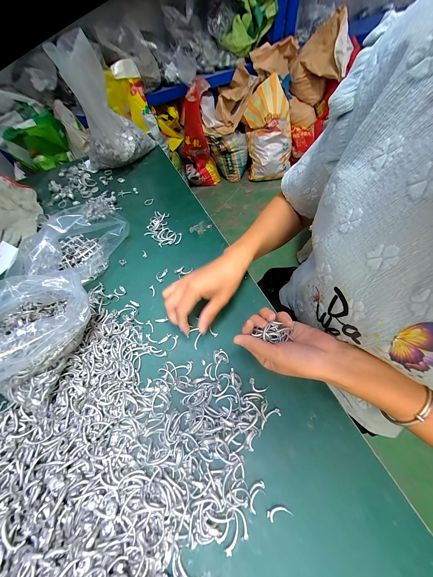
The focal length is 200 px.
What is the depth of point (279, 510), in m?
0.21
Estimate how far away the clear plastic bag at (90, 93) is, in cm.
46.7
